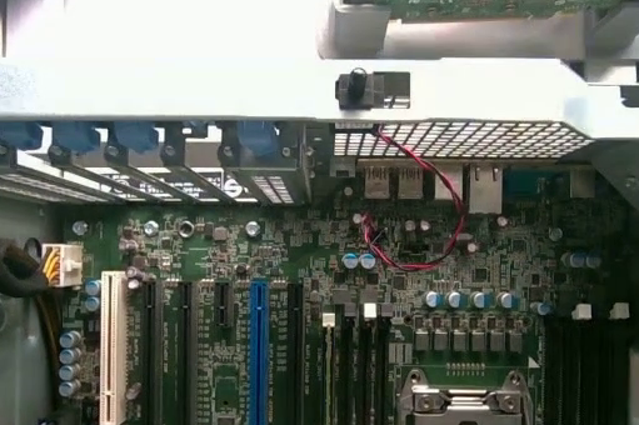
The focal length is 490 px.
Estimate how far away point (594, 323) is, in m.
0.272
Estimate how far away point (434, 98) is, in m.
0.130
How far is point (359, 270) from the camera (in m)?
0.280
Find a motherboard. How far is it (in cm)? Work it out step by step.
Location: (241, 335)
Edge pixels: (61, 373), (543, 340)
Span in pixels = √((543 - 61)² + (373 - 340)²) = 483 px
Real span ≈ 27.2 cm
Distance from the camera = focal length × real span / span in pixels = 490 × 27.2 / 483 = 27.6 cm
